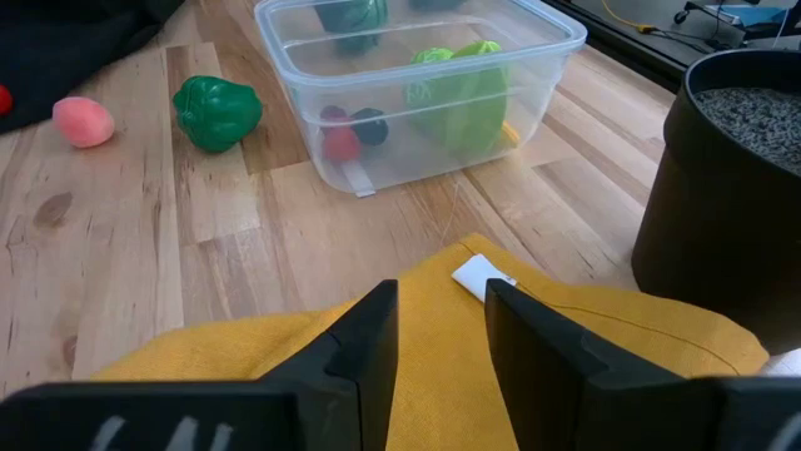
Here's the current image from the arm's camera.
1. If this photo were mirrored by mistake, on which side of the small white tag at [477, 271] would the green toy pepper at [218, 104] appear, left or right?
Right
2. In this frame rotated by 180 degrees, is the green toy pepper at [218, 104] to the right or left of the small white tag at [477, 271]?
Right
